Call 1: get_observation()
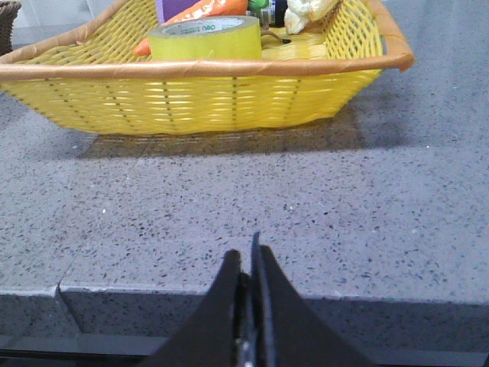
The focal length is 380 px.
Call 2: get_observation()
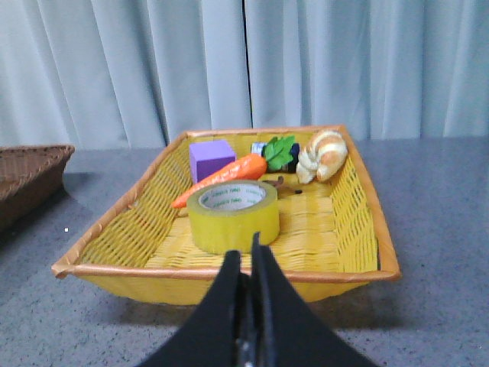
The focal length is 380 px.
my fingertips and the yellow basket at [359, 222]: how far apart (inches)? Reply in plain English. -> Straight-line range from the fingertips to the yellow basket at [359, 222]: 11.8 inches.
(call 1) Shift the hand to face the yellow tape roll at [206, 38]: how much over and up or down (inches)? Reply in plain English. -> For the TCP to aim directly at the yellow tape roll at [206, 38], the required in-plane correction is 1.4 inches to the left and 2.6 inches up.
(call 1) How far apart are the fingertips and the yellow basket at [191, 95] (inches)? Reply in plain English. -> The yellow basket at [191, 95] lies roughly 6.6 inches from the fingertips.
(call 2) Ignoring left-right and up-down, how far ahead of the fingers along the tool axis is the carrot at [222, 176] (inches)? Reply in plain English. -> Looking down the gripper's axis, the fingertips are behind the carrot at [222, 176] by 15.2 inches.
